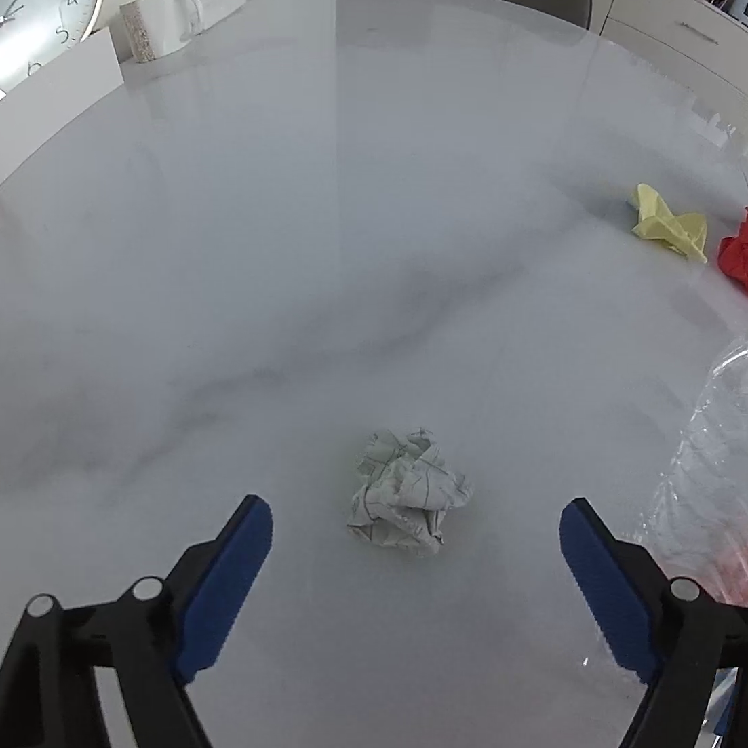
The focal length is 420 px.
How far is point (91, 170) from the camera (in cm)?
21.4
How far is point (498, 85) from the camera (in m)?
0.293
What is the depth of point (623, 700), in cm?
12.3
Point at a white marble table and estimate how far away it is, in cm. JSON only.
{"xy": [353, 262], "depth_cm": 19.1}
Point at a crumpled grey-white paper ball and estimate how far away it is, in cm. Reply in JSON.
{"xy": [405, 492], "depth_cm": 12.6}
